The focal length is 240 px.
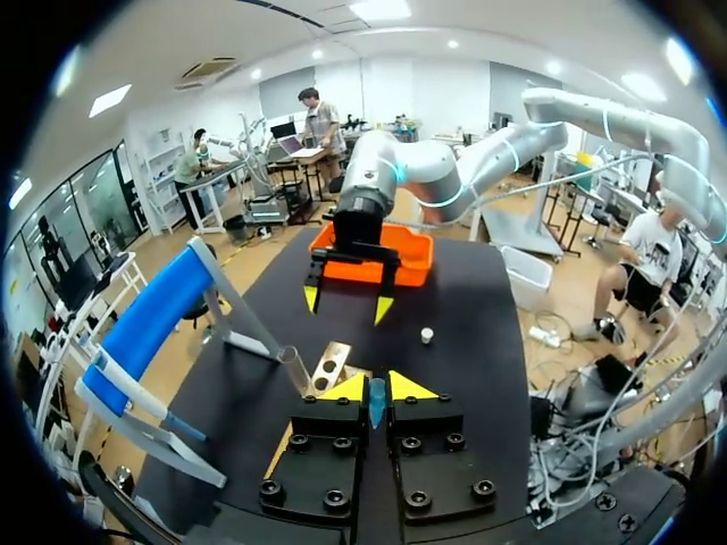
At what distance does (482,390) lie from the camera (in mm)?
371

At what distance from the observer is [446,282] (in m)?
0.59

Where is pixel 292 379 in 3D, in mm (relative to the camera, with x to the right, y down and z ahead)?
(-86, 99, 227)

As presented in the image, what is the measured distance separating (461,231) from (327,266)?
6.683 feet

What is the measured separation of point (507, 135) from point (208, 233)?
3.54 metres

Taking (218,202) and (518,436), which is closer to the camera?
(518,436)

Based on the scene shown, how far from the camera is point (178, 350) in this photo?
131.0cm

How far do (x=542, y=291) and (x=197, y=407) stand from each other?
169.5 centimetres

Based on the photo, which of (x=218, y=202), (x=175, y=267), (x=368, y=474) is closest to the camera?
(x=175, y=267)

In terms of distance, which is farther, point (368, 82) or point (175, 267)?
point (368, 82)

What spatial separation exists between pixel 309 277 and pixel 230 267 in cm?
218.1

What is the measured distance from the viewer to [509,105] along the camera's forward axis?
3.33 meters

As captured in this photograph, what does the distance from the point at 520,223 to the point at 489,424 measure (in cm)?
256.0

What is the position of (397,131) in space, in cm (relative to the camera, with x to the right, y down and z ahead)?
(35.3, -255.8, 343.6)

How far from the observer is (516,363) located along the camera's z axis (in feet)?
1.31

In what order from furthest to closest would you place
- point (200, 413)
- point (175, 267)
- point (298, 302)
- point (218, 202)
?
point (218, 202), point (298, 302), point (200, 413), point (175, 267)

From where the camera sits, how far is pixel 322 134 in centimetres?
232.6

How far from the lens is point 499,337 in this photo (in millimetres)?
453

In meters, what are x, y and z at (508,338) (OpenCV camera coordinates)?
(0.280, 0.116, 0.448)

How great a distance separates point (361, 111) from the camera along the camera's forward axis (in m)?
4.21

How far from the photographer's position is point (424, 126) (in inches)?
161.12

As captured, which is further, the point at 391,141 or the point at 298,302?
the point at 298,302

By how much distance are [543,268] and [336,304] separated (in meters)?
1.54
